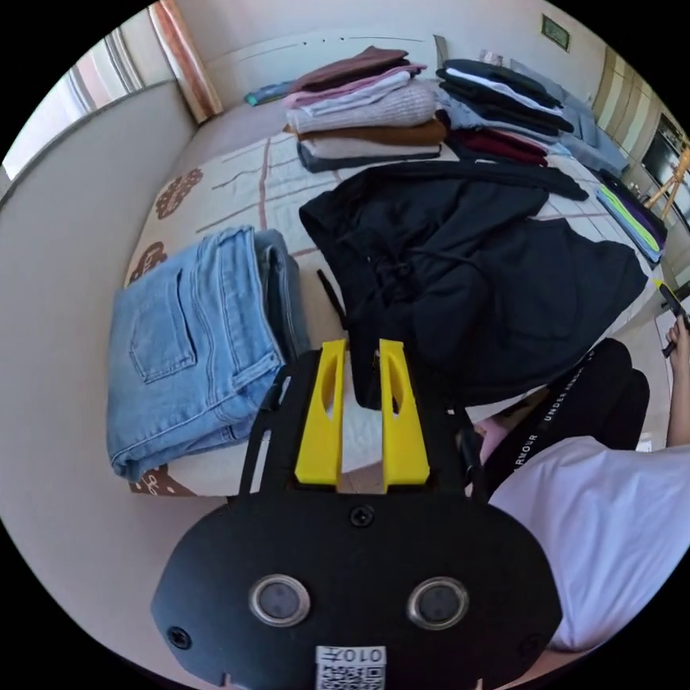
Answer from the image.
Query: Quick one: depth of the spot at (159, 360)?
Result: 302 millimetres
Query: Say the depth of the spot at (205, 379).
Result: 276 millimetres
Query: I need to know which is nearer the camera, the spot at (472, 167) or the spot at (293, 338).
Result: the spot at (293, 338)
